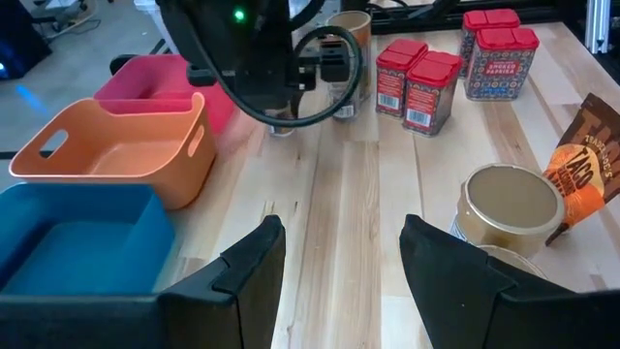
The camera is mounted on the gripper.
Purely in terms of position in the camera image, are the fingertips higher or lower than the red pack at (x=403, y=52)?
Lower
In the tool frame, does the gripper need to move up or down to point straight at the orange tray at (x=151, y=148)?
Down
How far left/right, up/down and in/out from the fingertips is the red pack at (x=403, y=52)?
10.5 cm right, 6.9 cm up and 33.4 cm forward
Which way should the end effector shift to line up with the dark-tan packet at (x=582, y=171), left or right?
Right
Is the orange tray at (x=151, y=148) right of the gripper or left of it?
Left
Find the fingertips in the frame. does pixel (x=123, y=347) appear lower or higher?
Lower
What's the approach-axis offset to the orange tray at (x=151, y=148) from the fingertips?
Roughly 34.6 cm
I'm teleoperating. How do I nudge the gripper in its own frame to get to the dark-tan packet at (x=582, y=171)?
20.6 cm right, 2.5 cm down and 14.0 cm forward
